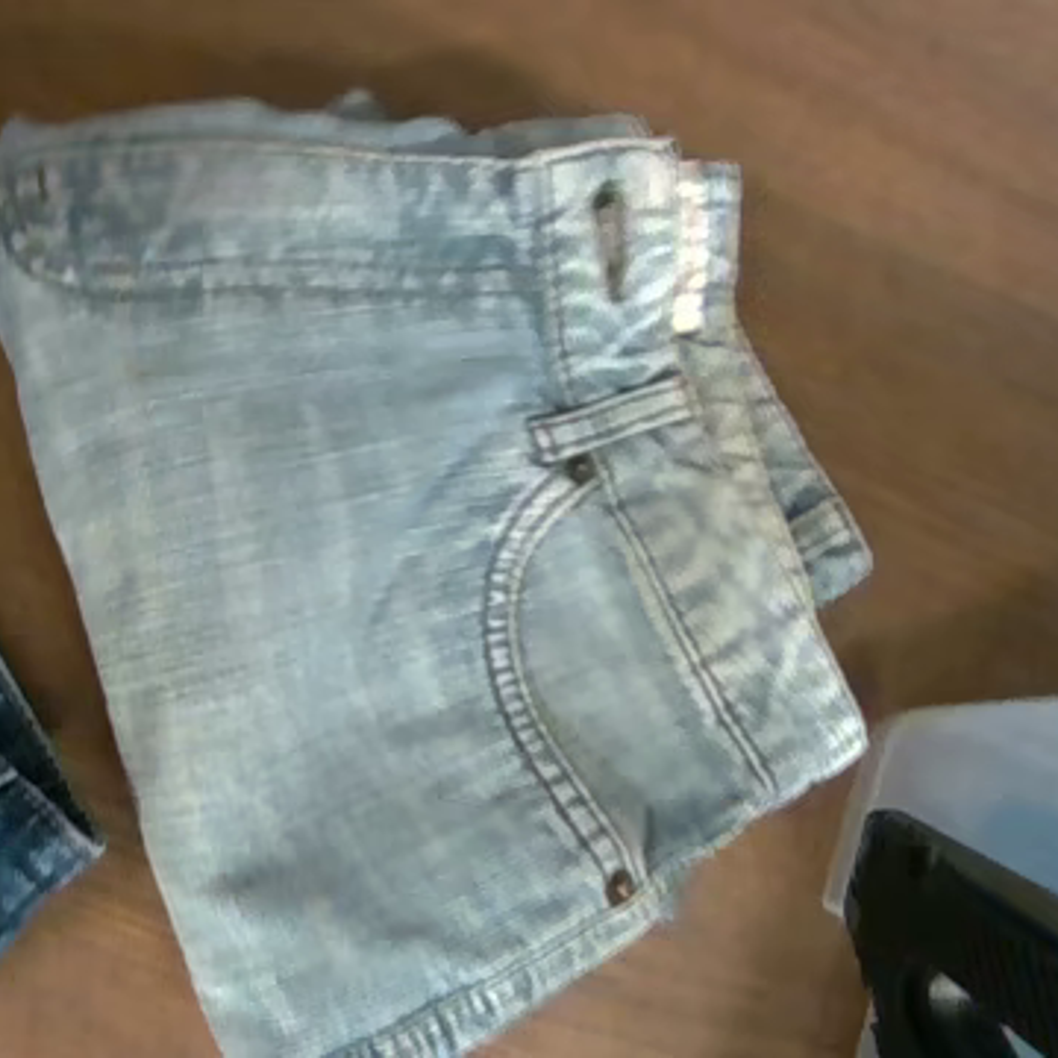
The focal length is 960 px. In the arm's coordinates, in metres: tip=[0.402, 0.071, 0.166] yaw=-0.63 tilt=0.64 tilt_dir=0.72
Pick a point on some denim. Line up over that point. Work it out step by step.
Denim: at (459, 539)
Spot straight below the gripper: (299, 765)
Gap right in the image ≈ 0.040 m
Gap up in the image ≈ 0.057 m
Image right, in the arm's axes = (cos(yaw), sin(yaw)) = (cos(-0.63), sin(-0.63)) = (0.808, -0.589)
Image up, in the arm's axes = (-sin(yaw), cos(yaw)) = (0.589, 0.808)
Move = gap right * image right + gap up * image up = 0.040 * (0.808, -0.589) + 0.057 * (0.589, 0.808) = (0.066, 0.022) m
Goal = tip + move = (0.402, 0.071) + (0.066, 0.022) = (0.468, 0.093) m
Distance to move = sqrt(0.066^2 + 0.022^2) = 0.070 m
Lined up before the move (within 0.02 m)? 0.070 >= 0.02, so no
